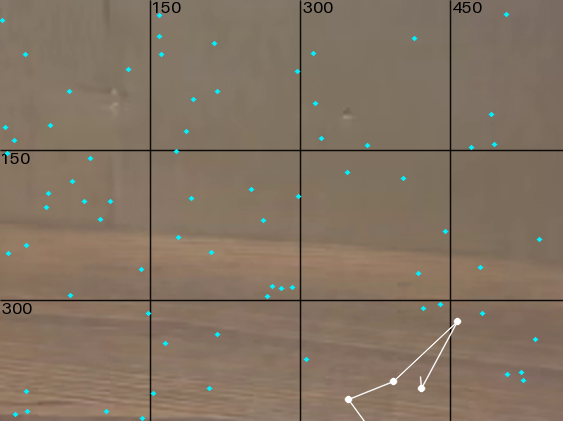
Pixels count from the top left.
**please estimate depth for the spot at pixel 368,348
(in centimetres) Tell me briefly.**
Close to 48.2 cm.

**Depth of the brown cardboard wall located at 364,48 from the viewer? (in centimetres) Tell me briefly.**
Around 58.3 cm.

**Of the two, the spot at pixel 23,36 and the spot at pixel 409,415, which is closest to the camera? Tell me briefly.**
The spot at pixel 409,415, it seems.

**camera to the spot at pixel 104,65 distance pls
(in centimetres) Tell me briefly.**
Roughly 59.5 cm from the viewpoint.

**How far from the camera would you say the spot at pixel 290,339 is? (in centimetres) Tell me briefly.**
Around 48.4 cm.

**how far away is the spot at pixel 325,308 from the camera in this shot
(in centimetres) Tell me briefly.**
That's 52.8 cm.

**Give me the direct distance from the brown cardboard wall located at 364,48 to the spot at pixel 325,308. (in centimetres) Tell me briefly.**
approx 20.4 cm

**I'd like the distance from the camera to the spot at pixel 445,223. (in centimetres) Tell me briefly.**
The camera is 62.6 cm from the spot at pixel 445,223.

